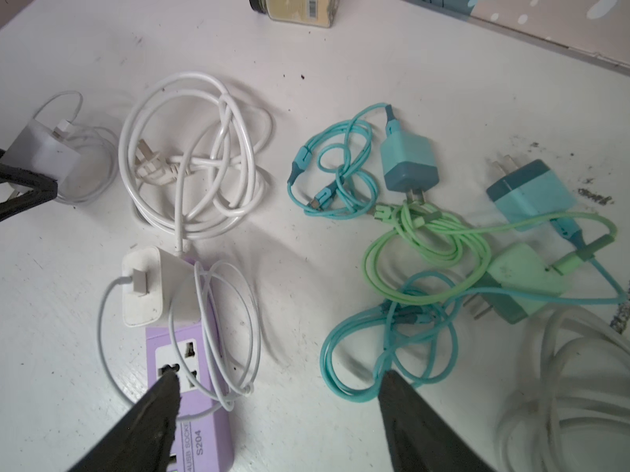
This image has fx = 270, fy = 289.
Q: Tell me how much farther the gripper must advance to line up with the purple power strip.
A: 1.5 in.
Q: What is the lateral distance, with direction, from the gripper tips to the purple power strip?
A: Left by 2.1 in.
